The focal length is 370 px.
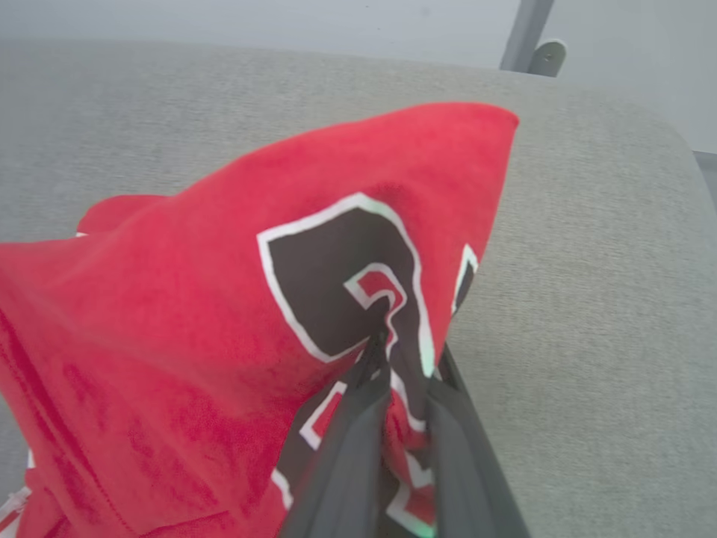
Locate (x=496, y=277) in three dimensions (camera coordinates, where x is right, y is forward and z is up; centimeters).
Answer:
(8.3, 21.6, -0.5)

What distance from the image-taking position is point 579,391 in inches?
7.46

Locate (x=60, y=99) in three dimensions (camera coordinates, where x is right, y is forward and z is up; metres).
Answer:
(-0.216, 0.286, 0.124)

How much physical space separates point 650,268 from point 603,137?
117 millimetres

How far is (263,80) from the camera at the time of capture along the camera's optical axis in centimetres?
29.1

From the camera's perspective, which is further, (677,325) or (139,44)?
(139,44)

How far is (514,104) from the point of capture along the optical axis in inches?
11.16

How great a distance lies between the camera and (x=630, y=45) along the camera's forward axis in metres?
0.469

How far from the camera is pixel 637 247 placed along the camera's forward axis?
22.7cm

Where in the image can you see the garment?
(185,314)

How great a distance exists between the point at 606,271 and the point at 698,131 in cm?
62.4

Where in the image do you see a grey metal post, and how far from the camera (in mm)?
(525, 33), 441 mm

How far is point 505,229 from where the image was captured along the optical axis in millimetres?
231

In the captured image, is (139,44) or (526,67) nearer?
(139,44)

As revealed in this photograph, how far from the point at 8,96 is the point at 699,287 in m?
0.505

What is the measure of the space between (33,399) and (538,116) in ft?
1.136

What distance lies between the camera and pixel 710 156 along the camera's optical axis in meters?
0.610

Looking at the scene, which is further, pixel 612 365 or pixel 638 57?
pixel 638 57

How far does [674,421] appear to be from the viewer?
7.14 inches
